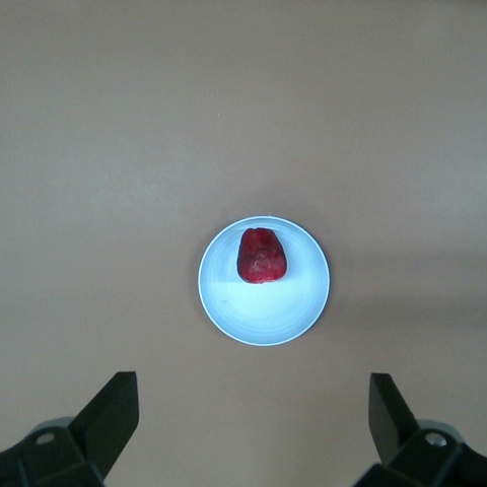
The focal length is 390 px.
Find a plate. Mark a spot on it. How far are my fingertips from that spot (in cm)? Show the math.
Where the fingertips would meet: at (253, 396), depth ≈ 16.4 cm
Plate: at (269, 314), depth ≈ 61.8 cm
Ahead = object depth - fingertip depth = 61.8 - 16.4 = 45.4 cm
Right of the fingertips ≈ -0.3 cm
Down from the fingertips ≈ 4.1 cm
Straight-line distance = sqrt(ahead^2 + right^2 + down^2) = sqrt(45.4^2 + (-0.3)^2 + 4.1^2) = 45.6 cm
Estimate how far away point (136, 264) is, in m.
0.613
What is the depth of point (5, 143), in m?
0.592
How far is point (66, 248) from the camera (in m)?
0.608
